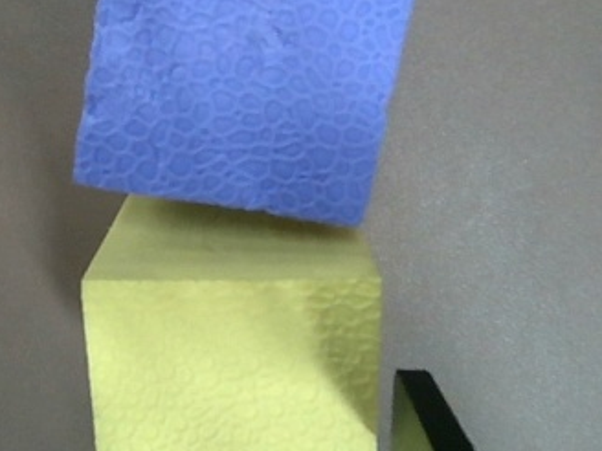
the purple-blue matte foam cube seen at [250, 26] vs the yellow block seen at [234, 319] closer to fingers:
yellow block
